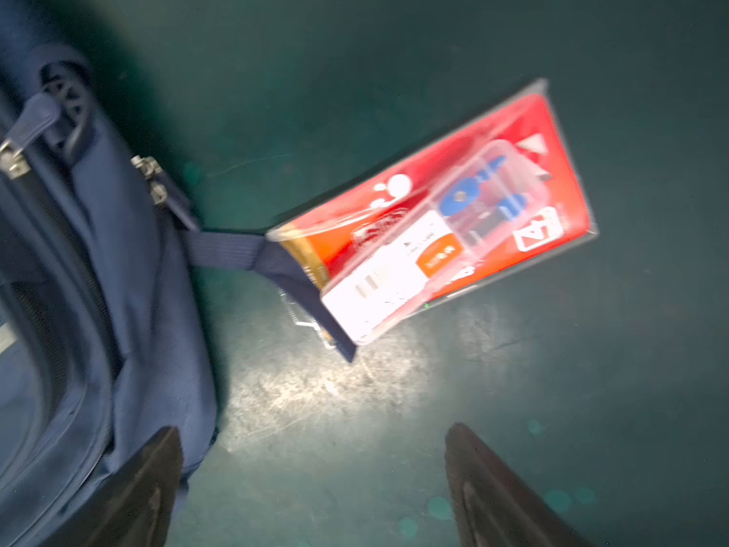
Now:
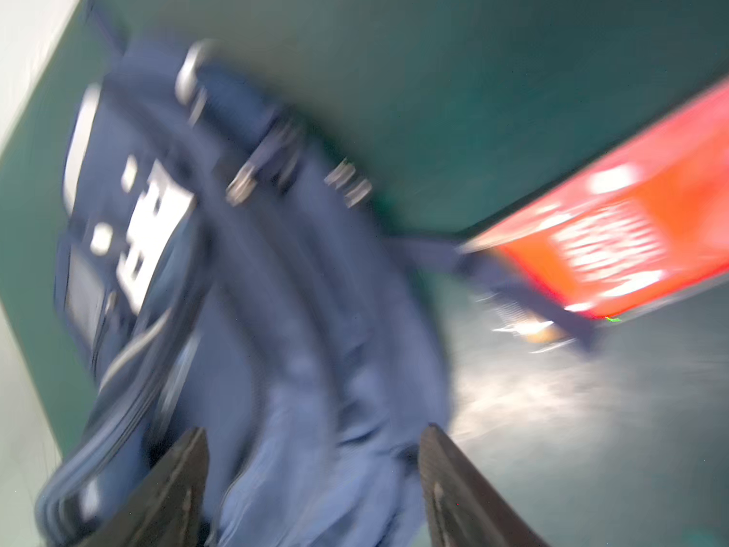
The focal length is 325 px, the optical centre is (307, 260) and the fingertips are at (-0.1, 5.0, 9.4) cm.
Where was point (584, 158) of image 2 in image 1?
[379, 162]
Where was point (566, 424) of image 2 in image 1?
[353, 417]
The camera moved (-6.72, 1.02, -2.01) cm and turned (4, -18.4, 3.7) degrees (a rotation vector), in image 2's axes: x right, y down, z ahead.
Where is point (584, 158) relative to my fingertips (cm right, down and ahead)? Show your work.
In image 1: (379, 162)
Lens distortion: small
Corrected for the turn = (379, 162) rotated by (-4, 18.4, -3.7) degrees = (491, 167)
Disparity in x = 491 - 584 = -93 px
Pixels from centre = 491 - 307 = 184 px
Depth = (focal length * move right - pixels from centre * move ahead) / disparity = (325 * (-6.72) - 184 * (-2.01)) / (-93) = (-2184 - (-369.84)) / (-93) = -1814.16 / (-93) = 19.5 cm
Right of the camera ~ 16.6 cm
Down from the camera ~ -5.8 cm
From the fingertips = (right, down, depth) - fingertips = (16.6, -5.8, 19.5) - (-0.1, 5.0, 9.4) = (16.7, -10.8, 10.1) cm
Between the fingers? no
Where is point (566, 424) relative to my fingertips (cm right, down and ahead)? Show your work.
In image 1: (353, 417)
Lens distortion: small
Corrected for the turn = (353, 417) rotated by (-4, 18.4, -3.7) degrees = (486, 459)
Disparity in x = 486 - 566 = -80 px
Pixels from centre = 486 - 307 = 179 px
Depth = (focal length * move right - pixels from centre * move ahead) / disparity = (325 * (-6.72) - 179 * (-2.01)) / (-80) = (-2184 - (-359.79)) / (-80) = -1824.21 / (-80) = 22.8 cm
Right of the camera ~ 18.1 cm
Down from the camera ~ 10.8 cm
From the fingertips = (right, down, depth) - fingertips = (18.1, 10.8, 22.8) - (-0.1, 5.0, 9.4) = (18.2, 5.8, 13.4) cm
Between the fingers? no
